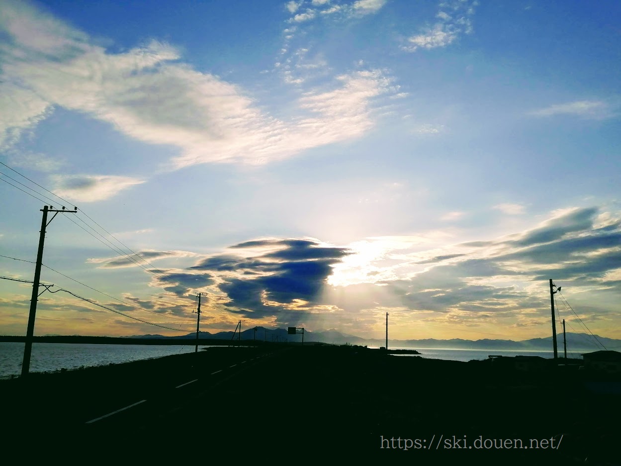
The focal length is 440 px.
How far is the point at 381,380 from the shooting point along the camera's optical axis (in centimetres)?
2819

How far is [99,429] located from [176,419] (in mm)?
2093

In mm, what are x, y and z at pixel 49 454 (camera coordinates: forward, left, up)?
(8195, 4815, -4090)

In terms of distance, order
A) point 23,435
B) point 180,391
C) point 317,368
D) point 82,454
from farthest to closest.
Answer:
point 317,368 → point 180,391 → point 23,435 → point 82,454

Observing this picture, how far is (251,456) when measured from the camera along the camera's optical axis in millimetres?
8469

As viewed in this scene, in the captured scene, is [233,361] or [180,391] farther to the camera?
[233,361]

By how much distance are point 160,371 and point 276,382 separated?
11.2 metres

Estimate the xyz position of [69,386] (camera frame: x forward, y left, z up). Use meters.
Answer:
(20.78, 11.28, -7.16)

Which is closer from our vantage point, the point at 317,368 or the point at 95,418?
the point at 95,418

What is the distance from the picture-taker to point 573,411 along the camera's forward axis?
56.5 feet

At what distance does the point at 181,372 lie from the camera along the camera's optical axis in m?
30.3

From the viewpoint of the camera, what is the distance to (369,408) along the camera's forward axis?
15492 mm

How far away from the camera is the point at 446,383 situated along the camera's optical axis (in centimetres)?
2864

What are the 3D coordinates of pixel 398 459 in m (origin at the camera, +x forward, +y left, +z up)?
(8.65, -1.71, -4.40)

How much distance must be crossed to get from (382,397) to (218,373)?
14.1 metres

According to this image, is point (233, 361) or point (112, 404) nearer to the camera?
point (112, 404)

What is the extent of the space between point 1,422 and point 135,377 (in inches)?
631

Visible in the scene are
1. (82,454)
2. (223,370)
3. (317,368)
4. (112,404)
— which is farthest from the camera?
(317,368)

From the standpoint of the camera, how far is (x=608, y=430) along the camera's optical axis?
39.3 ft

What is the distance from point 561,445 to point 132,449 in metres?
9.62

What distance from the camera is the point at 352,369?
1497 inches

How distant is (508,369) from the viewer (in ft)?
154

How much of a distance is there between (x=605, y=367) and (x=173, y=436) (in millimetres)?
56517
